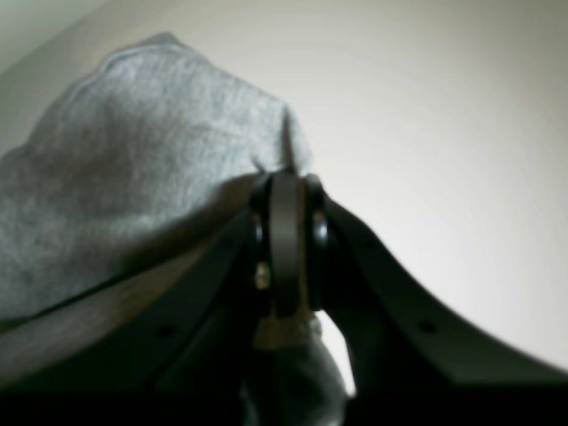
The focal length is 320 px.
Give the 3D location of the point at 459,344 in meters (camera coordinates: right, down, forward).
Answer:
(0.029, 0.022, 0.053)

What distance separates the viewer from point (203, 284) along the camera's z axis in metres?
0.072

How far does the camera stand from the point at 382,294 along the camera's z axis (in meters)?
0.066

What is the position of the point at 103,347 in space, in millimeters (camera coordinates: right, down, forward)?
(-31, 23, 56)

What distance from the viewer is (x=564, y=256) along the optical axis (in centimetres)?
41.8

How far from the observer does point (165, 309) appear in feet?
0.216

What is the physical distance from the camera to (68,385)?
49mm

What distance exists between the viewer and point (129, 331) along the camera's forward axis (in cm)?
6.0

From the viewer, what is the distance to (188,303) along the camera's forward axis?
0.067 metres

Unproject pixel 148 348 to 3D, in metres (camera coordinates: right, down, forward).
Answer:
(-0.023, 0.023, 0.056)

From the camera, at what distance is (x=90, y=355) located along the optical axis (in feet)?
0.180

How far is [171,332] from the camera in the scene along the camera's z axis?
0.061 metres
